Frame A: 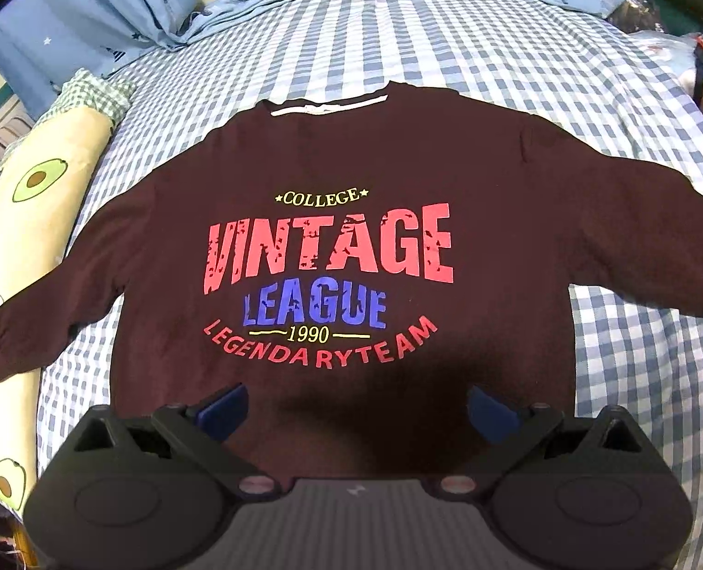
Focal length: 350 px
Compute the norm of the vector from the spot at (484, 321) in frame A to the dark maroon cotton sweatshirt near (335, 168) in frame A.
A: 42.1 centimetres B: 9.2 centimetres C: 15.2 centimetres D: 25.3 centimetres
D
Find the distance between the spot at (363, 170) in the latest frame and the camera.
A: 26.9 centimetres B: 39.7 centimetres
B
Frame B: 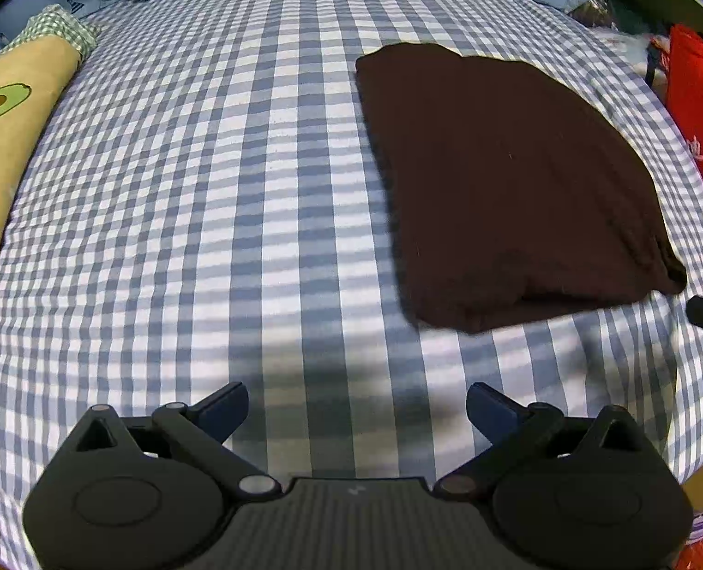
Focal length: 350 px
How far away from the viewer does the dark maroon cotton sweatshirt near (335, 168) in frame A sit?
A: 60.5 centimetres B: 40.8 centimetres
B
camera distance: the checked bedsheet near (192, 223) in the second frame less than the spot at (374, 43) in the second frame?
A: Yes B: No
A
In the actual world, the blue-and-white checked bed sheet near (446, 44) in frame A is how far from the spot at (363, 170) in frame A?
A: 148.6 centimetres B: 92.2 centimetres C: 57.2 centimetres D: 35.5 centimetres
D
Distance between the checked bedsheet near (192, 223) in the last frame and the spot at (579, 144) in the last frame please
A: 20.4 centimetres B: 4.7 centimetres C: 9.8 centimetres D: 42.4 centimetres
D
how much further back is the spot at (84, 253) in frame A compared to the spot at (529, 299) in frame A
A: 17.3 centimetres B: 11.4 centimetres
A
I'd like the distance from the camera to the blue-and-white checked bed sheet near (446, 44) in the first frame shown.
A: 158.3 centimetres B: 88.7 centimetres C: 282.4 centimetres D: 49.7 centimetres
D
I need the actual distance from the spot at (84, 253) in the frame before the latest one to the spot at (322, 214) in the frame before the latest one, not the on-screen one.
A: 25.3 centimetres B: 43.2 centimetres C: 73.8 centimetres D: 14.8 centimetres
B
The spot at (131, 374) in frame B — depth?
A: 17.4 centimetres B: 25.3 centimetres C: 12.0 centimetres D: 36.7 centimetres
B
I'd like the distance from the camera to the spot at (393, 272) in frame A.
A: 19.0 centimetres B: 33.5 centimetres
B
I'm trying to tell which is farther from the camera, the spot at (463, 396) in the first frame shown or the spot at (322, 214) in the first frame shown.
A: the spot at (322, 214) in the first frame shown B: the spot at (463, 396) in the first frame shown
A
